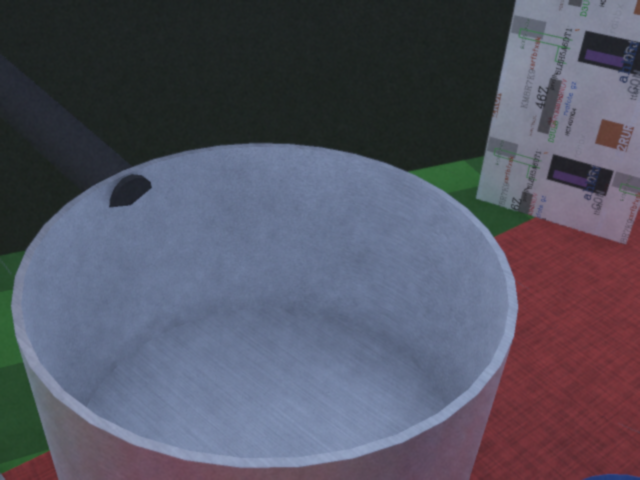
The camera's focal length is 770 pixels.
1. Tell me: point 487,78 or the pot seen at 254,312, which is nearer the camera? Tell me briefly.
It looks like the pot seen at 254,312 is nearer.
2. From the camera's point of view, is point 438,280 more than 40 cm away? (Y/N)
N
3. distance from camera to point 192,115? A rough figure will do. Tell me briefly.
79 cm.
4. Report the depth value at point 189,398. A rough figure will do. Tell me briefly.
Point 189,398 sits about 33 cm away.
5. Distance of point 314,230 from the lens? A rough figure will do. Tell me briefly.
Maybe 36 cm.
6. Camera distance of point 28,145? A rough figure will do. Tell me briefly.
It's roughly 74 cm from the lens.
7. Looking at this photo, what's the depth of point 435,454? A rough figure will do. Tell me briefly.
Estimated at 22 cm.
